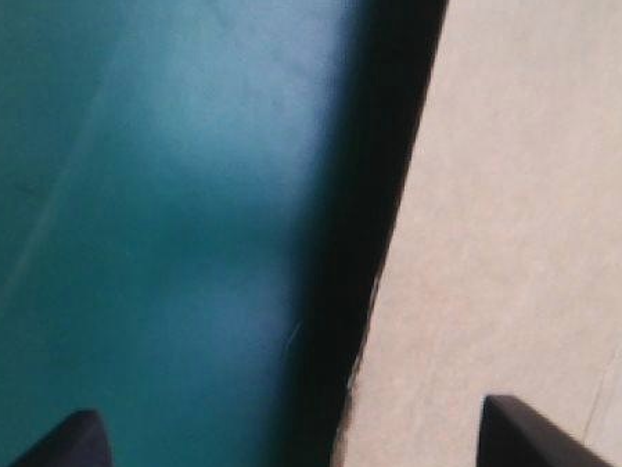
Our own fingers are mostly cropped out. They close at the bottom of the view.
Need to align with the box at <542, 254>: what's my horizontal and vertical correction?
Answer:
right by 7.3 centimeters, up by 0.7 centimeters
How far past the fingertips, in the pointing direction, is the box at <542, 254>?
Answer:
approximately 8.5 centimeters
